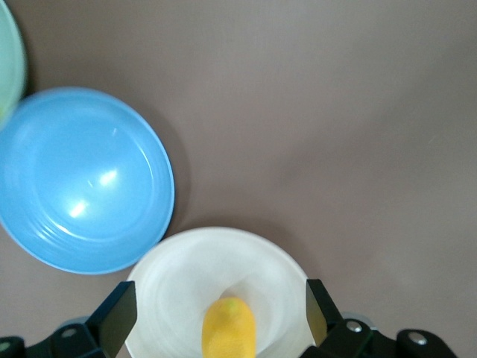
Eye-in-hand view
- Which of the image's two halves, left or right, should you print if you want the blue plate @ [86, 180] out of the print?
= right
- If air were blown at the blue plate @ [86, 180] from the photo's middle outward, which way would the blue plate @ [86, 180] be pushed, right or left?
= left
